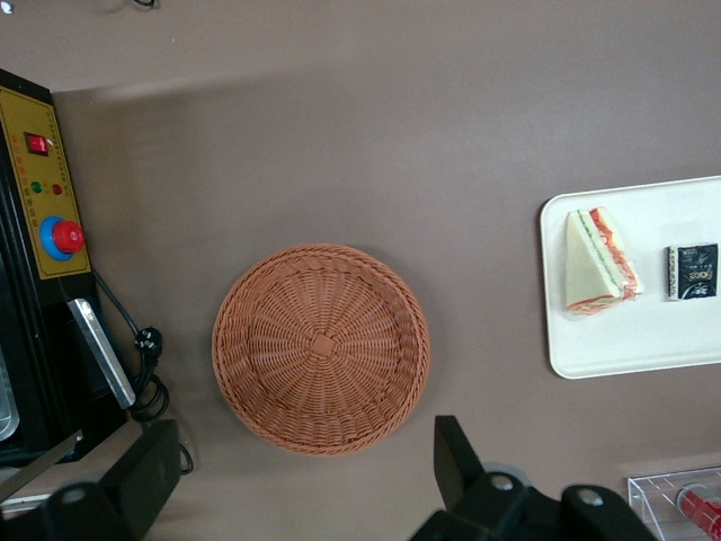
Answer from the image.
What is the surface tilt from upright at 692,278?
84°
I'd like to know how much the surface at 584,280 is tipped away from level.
86°
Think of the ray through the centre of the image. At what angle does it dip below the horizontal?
84°
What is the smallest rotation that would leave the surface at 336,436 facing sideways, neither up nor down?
42°
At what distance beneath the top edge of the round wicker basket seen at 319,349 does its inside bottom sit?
4.4 cm
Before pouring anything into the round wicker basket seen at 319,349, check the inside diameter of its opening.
27.4 cm
